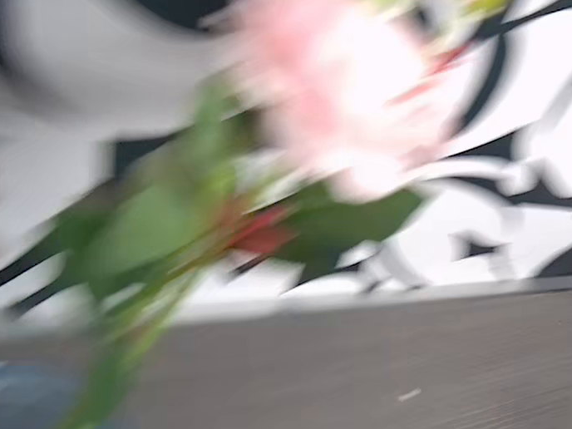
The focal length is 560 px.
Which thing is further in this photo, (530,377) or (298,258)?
(530,377)

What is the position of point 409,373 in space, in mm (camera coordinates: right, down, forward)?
(135, 167, 608)

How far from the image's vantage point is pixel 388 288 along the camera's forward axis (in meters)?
0.684

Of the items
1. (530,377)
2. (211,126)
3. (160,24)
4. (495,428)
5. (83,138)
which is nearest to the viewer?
(211,126)

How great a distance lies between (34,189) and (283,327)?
0.790ft

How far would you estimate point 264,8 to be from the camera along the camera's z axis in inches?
8.20

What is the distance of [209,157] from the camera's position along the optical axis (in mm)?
222

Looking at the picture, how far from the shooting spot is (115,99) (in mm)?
444

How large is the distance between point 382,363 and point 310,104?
46.2 cm

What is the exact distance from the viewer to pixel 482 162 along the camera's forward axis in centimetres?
57.5

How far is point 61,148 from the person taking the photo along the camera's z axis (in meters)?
0.464

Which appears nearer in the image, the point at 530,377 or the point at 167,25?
the point at 167,25

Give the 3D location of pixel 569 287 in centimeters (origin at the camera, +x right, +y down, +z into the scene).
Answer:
(44.0, 10.1, 80.0)

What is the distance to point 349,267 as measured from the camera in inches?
25.40

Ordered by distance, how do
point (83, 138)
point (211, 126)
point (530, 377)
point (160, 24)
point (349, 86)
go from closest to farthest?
1. point (349, 86)
2. point (211, 126)
3. point (160, 24)
4. point (83, 138)
5. point (530, 377)

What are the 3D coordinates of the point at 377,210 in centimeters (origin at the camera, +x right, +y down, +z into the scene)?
(3.7, -0.2, 23.0)

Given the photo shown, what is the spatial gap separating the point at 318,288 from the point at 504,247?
258 millimetres

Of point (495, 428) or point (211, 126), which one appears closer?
point (211, 126)

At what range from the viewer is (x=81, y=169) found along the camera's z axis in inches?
18.91

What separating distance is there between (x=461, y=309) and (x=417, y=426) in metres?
0.183

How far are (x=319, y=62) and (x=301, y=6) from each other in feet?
0.064

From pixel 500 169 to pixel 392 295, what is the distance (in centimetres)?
19.7

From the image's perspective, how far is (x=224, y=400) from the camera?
541 millimetres
